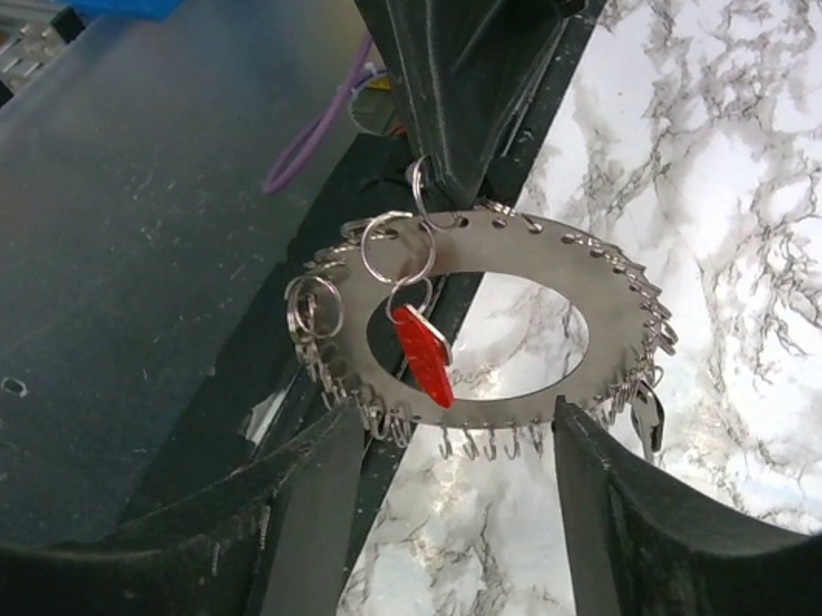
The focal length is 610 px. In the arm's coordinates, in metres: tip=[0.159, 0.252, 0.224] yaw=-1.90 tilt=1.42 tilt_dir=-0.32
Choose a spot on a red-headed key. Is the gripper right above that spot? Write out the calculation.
Red-headed key: pixel (427, 351)
Spot straight below the gripper: (502, 579)
Error right in the image ~ -0.013 m
Error up in the image ~ 0.038 m
Image right, in the arm's axes = (cos(yaw), sin(yaw)) = (cos(-1.90), sin(-1.90)) = (-0.323, -0.946)
Image up, in the arm's axes = (-sin(yaw), cos(yaw)) = (0.946, -0.323)
Move = error right * image right + error up * image up = -0.013 * (-0.323, -0.946) + 0.038 * (0.946, -0.323) = (0.040, 0.000) m
New position = tip + move = (0.159, 0.252) + (0.040, 0.000) = (0.199, 0.252) m
Distance to move = sqrt(0.040**2 + 0.000**2) = 0.040 m
Lined up (within 0.02 m)? 0.040 >= 0.02, so no
